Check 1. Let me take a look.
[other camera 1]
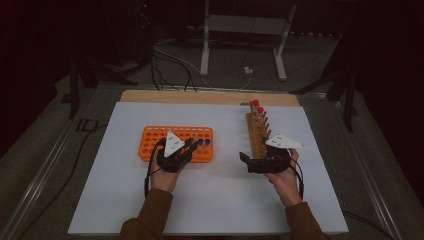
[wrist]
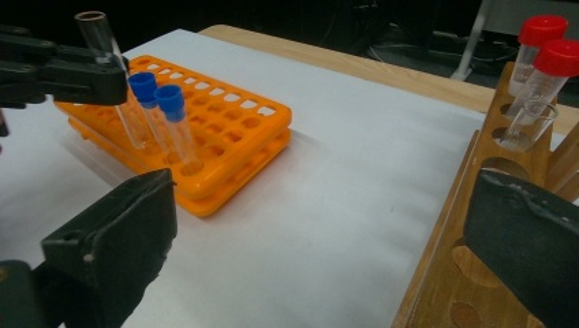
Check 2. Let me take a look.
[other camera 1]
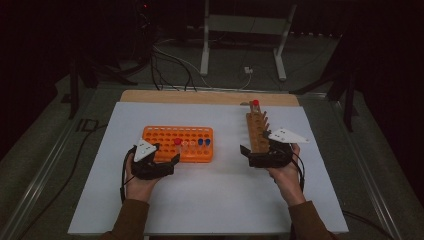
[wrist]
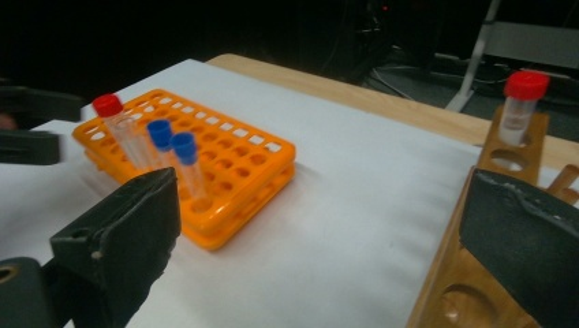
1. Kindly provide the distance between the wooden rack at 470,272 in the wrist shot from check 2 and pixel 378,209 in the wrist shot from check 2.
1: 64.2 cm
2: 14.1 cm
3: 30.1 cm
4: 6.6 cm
2
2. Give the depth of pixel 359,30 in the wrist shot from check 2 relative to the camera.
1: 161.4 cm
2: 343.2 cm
1
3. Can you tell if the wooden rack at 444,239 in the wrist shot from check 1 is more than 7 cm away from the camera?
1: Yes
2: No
1
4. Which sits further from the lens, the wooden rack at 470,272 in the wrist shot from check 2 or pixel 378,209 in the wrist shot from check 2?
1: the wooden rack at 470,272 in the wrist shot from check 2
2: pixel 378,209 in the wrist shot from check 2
2
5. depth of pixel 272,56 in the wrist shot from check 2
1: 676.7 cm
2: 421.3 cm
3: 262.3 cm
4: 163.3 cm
4
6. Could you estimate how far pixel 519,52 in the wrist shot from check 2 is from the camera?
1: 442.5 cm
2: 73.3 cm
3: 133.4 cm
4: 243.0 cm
3
